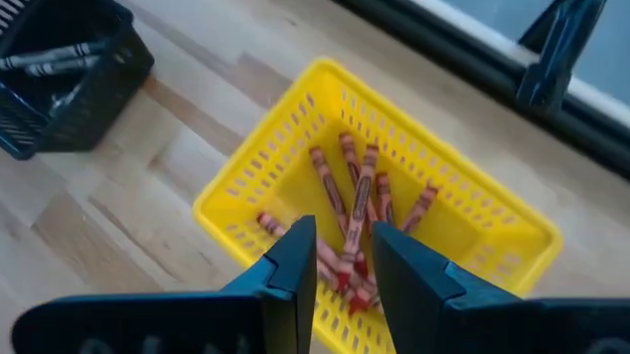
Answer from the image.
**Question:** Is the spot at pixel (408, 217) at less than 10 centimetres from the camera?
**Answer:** no

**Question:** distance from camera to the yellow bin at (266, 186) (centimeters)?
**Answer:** Approximately 21.5 centimetres.

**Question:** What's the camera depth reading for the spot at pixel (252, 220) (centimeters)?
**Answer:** 21.5 centimetres from the camera.

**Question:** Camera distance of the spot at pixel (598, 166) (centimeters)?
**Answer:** Roughly 20.4 centimetres from the viewpoint.

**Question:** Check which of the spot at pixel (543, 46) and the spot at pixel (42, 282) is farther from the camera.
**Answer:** The spot at pixel (42, 282) lies farther out.

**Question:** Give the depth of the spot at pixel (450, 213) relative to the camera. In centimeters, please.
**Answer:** Roughly 20.8 centimetres from the viewpoint.

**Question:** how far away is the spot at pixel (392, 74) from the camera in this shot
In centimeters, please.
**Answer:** 23.1 centimetres.

